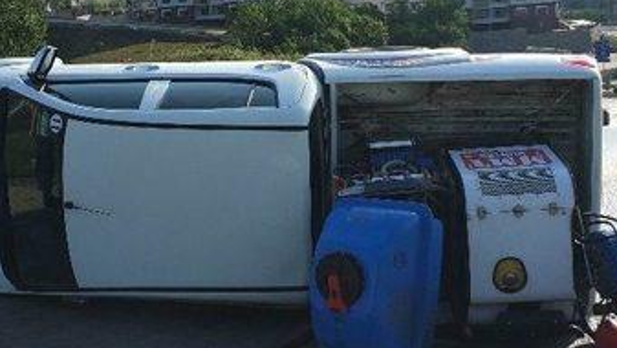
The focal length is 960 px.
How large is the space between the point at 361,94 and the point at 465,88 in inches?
26.5

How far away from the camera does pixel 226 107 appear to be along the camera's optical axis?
5885 millimetres

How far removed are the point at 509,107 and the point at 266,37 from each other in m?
66.5

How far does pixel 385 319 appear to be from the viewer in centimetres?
500

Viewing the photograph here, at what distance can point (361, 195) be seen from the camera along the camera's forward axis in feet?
18.8

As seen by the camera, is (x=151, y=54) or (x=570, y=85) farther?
(x=151, y=54)

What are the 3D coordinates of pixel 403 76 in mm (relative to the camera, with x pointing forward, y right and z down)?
(6023, 588, -609)

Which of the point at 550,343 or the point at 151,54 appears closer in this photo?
the point at 550,343

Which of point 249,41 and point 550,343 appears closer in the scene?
point 550,343

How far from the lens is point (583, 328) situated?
575 cm

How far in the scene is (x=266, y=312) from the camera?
257 inches

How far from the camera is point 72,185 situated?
237 inches

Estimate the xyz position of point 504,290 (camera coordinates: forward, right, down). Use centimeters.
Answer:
(551, 109, 65)

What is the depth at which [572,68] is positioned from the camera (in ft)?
19.9

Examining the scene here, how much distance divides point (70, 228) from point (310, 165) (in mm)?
1615

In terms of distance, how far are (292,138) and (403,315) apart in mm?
1313

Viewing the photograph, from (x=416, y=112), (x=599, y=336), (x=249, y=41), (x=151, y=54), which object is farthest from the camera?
(x=249, y=41)

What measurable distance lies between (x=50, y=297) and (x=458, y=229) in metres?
2.87

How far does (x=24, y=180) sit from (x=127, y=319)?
3.77 ft

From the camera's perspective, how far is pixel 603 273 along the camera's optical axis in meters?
5.59

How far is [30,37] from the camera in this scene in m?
63.7

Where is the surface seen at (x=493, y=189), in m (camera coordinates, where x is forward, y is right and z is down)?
(5.50, 1.03, 0.09)

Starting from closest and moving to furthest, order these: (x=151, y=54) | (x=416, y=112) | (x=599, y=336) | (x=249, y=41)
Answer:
(x=599, y=336) < (x=416, y=112) < (x=151, y=54) < (x=249, y=41)
